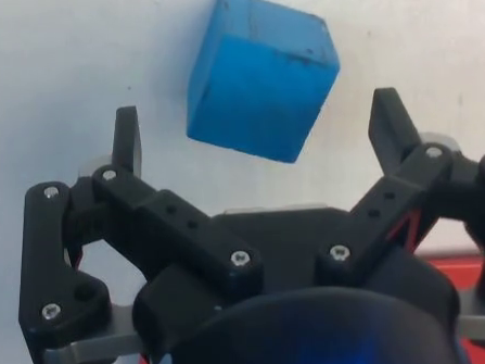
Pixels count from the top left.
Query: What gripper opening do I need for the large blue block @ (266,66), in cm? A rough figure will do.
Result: 6
